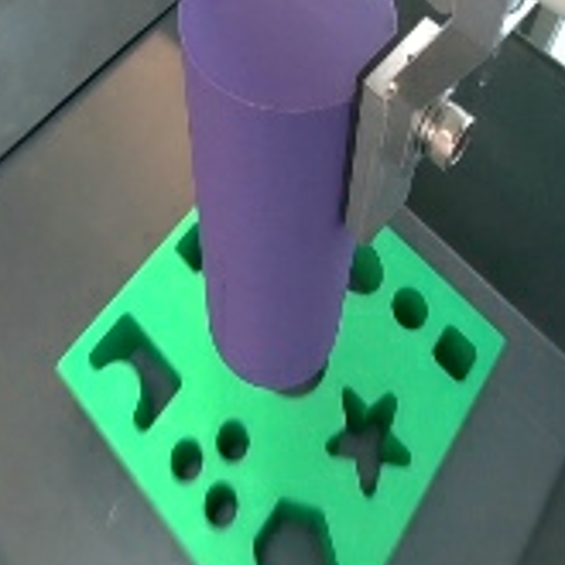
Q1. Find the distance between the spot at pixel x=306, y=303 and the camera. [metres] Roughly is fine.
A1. 0.16 metres

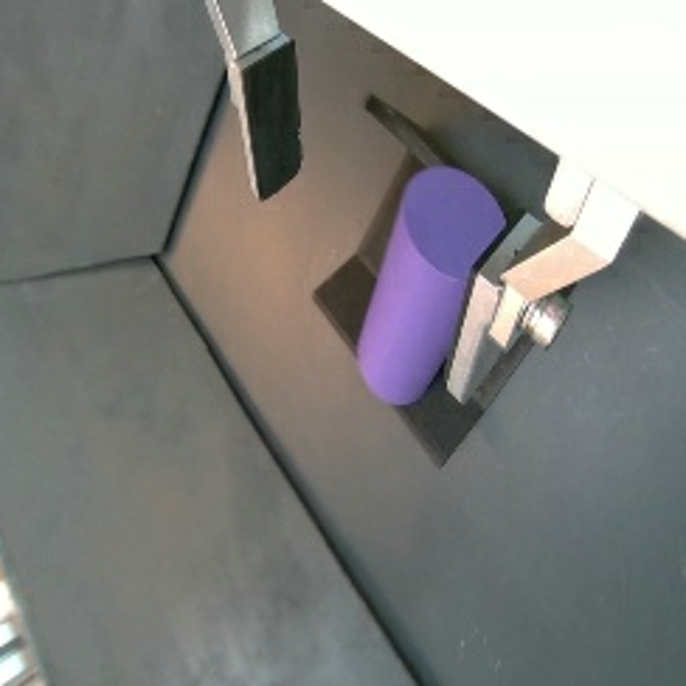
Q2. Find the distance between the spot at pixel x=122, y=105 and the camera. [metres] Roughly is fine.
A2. 0.37 metres

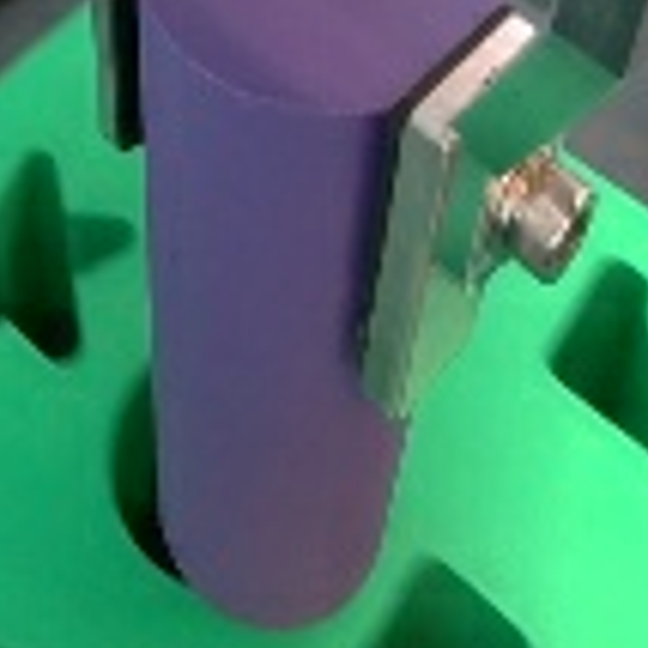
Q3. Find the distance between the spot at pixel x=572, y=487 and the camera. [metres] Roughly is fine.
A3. 0.22 metres

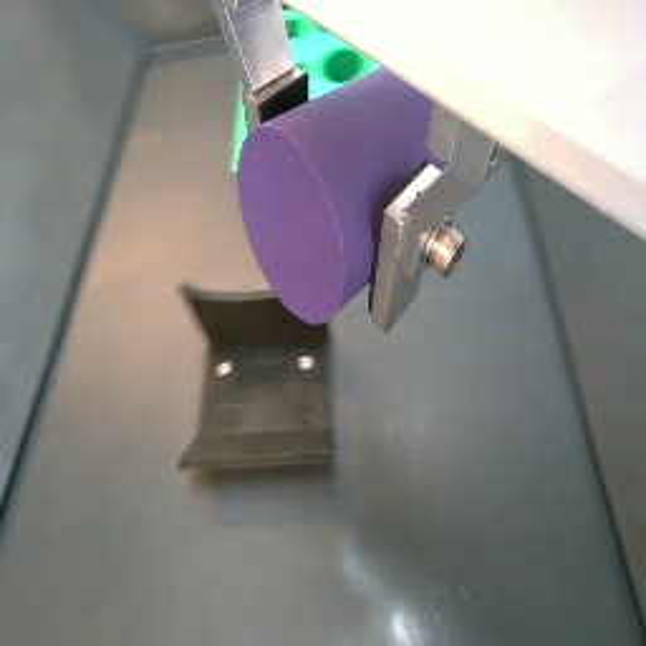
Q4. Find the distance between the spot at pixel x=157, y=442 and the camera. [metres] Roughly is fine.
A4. 0.35 metres

